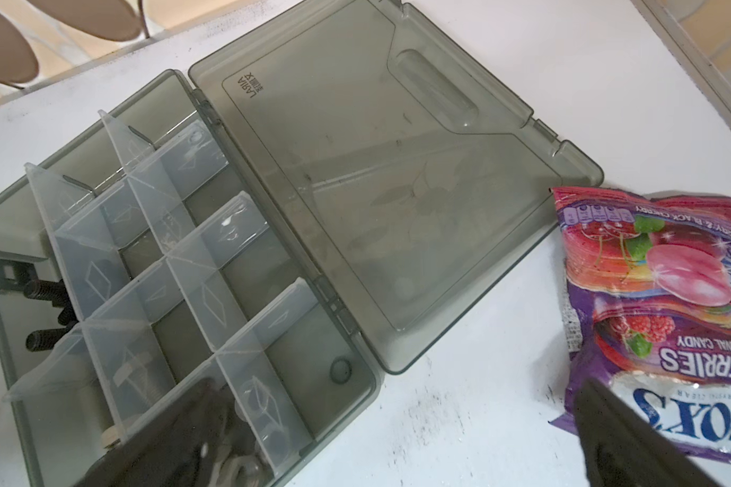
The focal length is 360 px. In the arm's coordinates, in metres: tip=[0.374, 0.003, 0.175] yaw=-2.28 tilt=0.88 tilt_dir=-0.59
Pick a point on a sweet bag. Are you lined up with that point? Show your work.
Sweet bag: pixel (670, 326)
Where the gripper would land, going straight down: (427, 374)
Gap right in the picture ≈ 0.134 m
Gap up in the picture ≈ 0.022 m
Picture right, in the arm's axes = (cos(yaw), sin(yaw)) = (cos(-2.28), sin(-2.28)) = (-0.651, -0.759)
Picture up, in the arm's axes = (-sin(yaw), cos(yaw)) = (0.759, -0.651)
Move = gap right × picture right + gap up × picture up = 0.134 × (-0.651, -0.759) + 0.022 × (0.759, -0.651) = (-0.071, -0.116) m
Target = tip + move = (0.374, 0.003) + (-0.071, -0.116) = (0.303, -0.113) m
Distance to move = √((-0.071)² + (-0.116)²) = 0.136 m
Lined up (within 0.02 m)? 0.136 ≥ 0.02, so no
